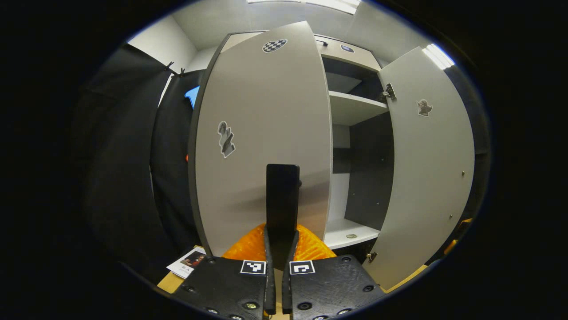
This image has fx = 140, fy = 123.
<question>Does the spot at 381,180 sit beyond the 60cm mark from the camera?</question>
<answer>No</answer>
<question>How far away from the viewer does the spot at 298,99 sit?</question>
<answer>16.5cm</answer>
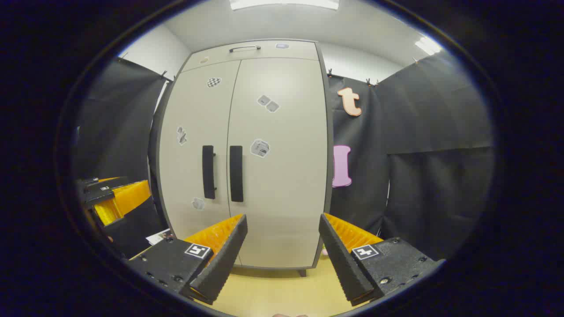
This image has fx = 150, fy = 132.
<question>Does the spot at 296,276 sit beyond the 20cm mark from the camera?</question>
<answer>Yes</answer>
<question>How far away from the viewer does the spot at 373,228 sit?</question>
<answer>73.6cm</answer>
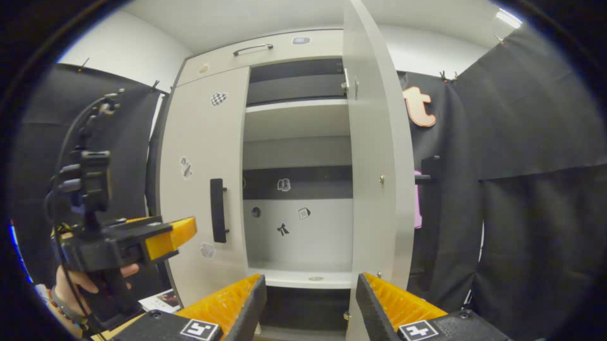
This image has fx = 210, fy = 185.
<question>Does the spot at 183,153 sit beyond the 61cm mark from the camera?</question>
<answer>No</answer>
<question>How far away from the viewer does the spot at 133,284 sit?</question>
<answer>47.6cm</answer>
